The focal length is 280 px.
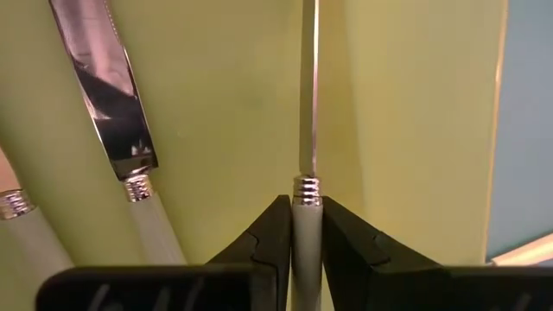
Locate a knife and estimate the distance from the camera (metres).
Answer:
(308, 215), 0.087 metres

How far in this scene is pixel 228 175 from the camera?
0.464 feet

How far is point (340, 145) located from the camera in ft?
0.489

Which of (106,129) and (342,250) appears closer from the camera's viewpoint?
(342,250)

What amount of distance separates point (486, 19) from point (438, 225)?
123 millimetres

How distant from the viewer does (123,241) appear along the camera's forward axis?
13.6 centimetres

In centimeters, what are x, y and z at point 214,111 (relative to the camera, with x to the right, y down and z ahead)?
(-3.0, -2.1, 13.0)

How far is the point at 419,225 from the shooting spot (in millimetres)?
179

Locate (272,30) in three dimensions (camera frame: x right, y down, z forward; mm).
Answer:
(-3, -57, 124)

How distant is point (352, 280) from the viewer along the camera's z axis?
69mm

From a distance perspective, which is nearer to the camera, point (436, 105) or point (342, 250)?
point (342, 250)

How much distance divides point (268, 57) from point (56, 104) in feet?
0.296

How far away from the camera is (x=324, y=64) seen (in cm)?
13.4

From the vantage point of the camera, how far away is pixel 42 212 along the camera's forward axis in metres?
0.123

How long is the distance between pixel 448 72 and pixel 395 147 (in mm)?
50

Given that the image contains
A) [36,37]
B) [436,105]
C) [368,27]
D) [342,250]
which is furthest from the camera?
[436,105]

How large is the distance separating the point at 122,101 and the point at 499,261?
26.5cm

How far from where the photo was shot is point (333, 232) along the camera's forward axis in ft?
0.270
